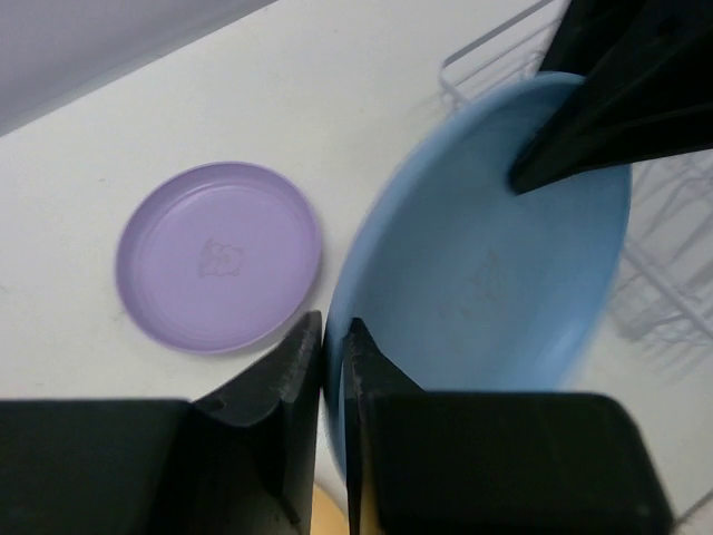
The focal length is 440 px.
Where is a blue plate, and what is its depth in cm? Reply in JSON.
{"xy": [476, 284], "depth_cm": 20.4}
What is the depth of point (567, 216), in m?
0.219
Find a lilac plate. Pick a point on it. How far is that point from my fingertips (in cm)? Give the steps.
Where the fingertips would meet: pixel (336, 324), depth ≈ 14.9 cm
Lilac plate: pixel (221, 245), depth ≈ 44.1 cm
Forward = object depth - fingertip depth = 44.1 - 14.9 = 29.2 cm
Right of the fingertips ≈ -12.7 cm
Down from the fingertips ≈ -4.6 cm
Total distance = √(forward² + right² + down²) = √(29.2² + (-12.7)² + (-4.6)²) = 32.2 cm
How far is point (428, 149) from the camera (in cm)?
13.9
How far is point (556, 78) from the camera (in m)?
0.158
